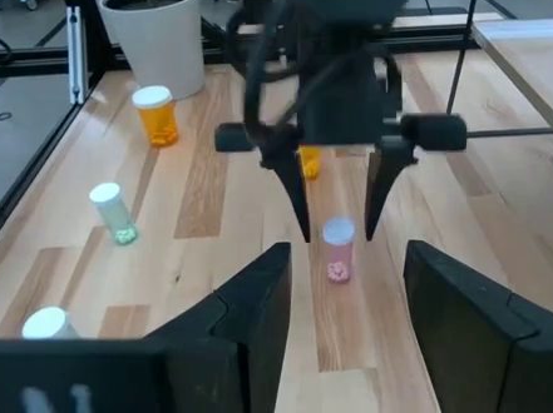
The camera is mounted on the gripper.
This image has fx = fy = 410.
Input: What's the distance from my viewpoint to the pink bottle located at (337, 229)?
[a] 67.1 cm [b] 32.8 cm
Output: [b] 32.8 cm
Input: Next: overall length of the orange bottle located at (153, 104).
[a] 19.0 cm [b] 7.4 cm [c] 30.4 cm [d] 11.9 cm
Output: [b] 7.4 cm
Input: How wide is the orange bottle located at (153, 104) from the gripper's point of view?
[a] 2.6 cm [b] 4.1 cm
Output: [b] 4.1 cm
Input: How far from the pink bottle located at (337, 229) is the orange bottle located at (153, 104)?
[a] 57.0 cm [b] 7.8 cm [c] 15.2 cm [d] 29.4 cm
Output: [d] 29.4 cm
